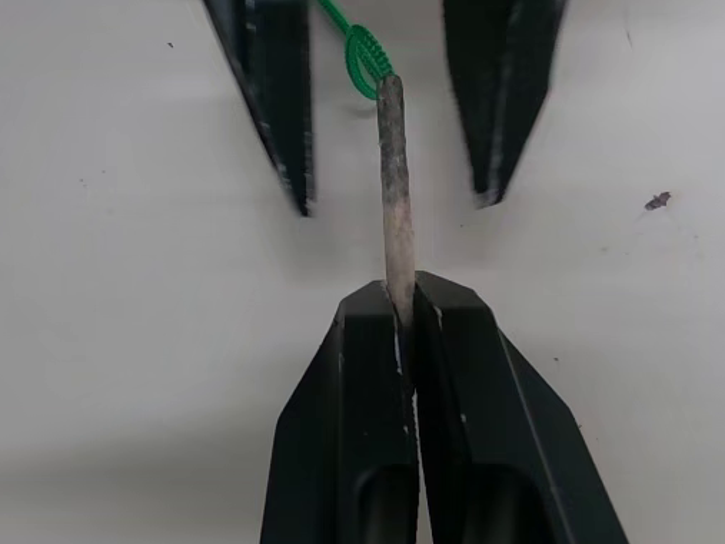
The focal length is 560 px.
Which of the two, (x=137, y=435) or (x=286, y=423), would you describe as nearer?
(x=286, y=423)

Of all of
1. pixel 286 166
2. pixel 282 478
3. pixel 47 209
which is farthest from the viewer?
pixel 47 209

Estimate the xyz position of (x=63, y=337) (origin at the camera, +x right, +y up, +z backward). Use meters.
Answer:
(-0.057, -0.012, -0.105)

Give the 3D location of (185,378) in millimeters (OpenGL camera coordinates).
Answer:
(-33, -20, -105)

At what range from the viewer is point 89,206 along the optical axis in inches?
4.44

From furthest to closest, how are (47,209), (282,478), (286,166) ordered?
1. (47,209)
2. (286,166)
3. (282,478)

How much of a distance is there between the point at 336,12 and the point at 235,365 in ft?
0.25

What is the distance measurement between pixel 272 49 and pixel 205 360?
0.06 metres

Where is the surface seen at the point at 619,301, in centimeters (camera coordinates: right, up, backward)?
(5.3, -0.6, -11.7)

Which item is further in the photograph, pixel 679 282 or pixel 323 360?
pixel 679 282

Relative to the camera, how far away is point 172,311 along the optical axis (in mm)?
108

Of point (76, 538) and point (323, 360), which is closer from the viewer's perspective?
point (323, 360)

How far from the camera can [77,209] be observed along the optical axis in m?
0.11

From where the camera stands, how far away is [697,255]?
0.12m

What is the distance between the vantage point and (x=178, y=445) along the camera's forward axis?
0.10m

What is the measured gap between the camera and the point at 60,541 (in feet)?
0.31

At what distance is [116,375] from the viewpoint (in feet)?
0.34

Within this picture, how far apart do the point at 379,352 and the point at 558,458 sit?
23mm

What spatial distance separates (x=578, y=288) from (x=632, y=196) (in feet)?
0.09

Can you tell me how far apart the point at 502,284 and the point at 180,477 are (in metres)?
0.07

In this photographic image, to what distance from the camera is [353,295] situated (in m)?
0.09

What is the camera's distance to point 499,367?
2.76 inches
